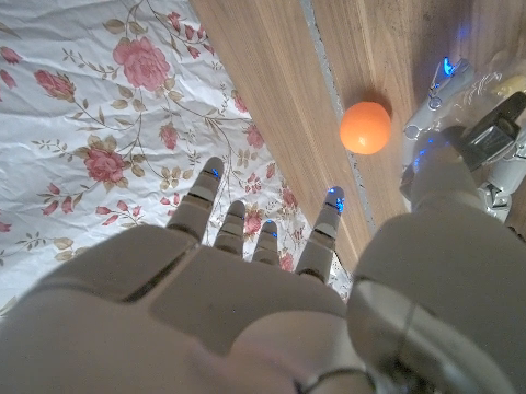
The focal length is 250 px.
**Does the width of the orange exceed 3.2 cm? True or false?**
True

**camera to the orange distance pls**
34.8 cm

